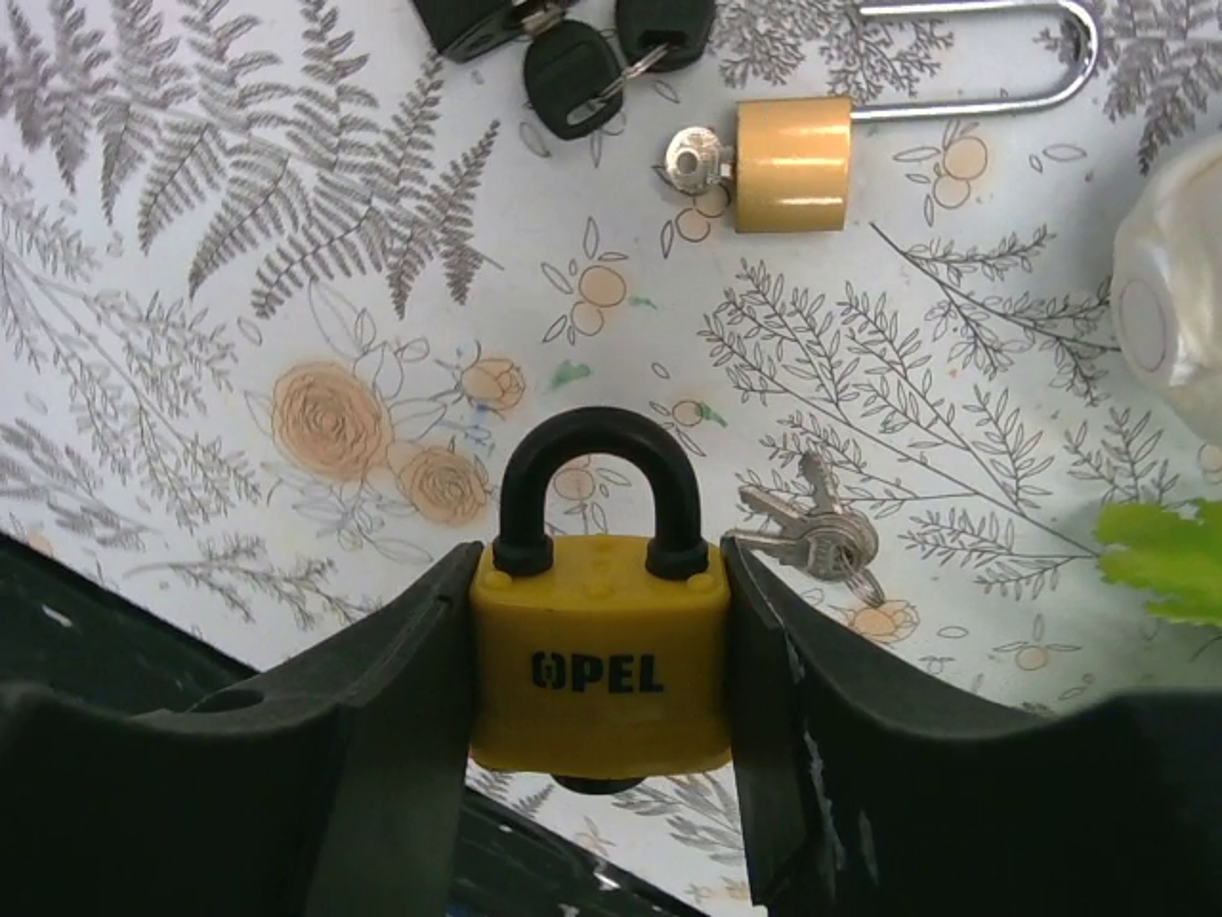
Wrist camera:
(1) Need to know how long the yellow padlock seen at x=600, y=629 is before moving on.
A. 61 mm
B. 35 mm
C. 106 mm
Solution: A
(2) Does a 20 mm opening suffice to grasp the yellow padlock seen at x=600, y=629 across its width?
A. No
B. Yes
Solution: A
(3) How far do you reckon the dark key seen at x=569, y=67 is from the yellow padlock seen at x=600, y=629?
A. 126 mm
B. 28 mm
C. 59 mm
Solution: A
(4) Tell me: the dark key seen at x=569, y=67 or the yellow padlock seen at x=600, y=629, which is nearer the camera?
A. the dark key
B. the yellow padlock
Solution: B
